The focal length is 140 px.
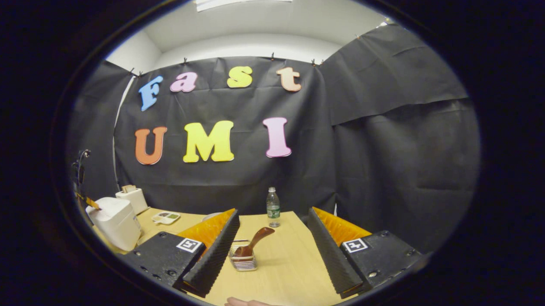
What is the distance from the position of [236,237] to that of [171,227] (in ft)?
1.173

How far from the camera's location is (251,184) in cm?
85.0

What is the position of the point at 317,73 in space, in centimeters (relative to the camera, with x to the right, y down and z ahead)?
(38.9, -80.3, 99.4)

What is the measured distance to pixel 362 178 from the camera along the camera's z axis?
2.299 feet

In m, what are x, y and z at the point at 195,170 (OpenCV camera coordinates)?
(-0.497, 0.122, 0.801)

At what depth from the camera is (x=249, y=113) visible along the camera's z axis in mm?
911

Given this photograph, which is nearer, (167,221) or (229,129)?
(167,221)

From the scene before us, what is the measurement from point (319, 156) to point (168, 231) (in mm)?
1057

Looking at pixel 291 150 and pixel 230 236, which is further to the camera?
pixel 291 150

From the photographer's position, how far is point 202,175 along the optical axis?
802mm

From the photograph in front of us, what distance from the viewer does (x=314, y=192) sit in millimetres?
927

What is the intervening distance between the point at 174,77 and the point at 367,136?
4.887 feet

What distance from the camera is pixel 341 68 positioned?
761 millimetres

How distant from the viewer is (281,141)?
907 millimetres

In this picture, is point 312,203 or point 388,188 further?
point 312,203

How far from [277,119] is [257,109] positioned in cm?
15.9

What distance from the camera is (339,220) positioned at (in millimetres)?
104
